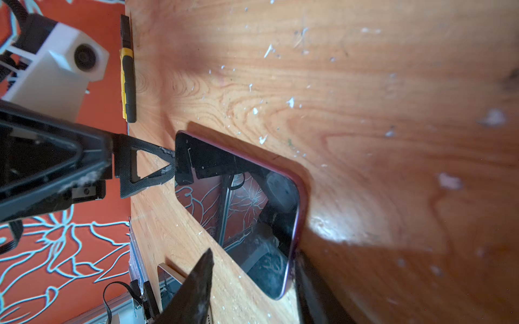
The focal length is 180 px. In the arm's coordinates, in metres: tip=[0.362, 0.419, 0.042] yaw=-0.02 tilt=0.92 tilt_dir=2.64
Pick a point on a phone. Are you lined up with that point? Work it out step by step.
Phone: at (240, 196)
Where the gripper would land if it went straight down: (269, 250)
Offset right in the image: about -0.025 m
Offset up in the image: about 0.024 m
Image right, in the arm's axes = (cos(yaw), sin(yaw)) = (cos(-0.02), sin(-0.02)) = (1.000, -0.020)
Image up, in the arm's axes = (-sin(yaw), cos(yaw)) = (0.020, 1.000)
Move = offset right * image right + offset up * image up = -0.025 * (1.000, -0.020) + 0.024 * (0.020, 1.000) = (-0.025, 0.025) m
New position = tip + move = (0.362, 0.419) + (-0.025, 0.025) = (0.337, 0.444) m
Length of the move = sqrt((-0.025)^2 + 0.025^2) = 0.035 m
Lined up (within 0.02 m)? 0.035 >= 0.02, so no
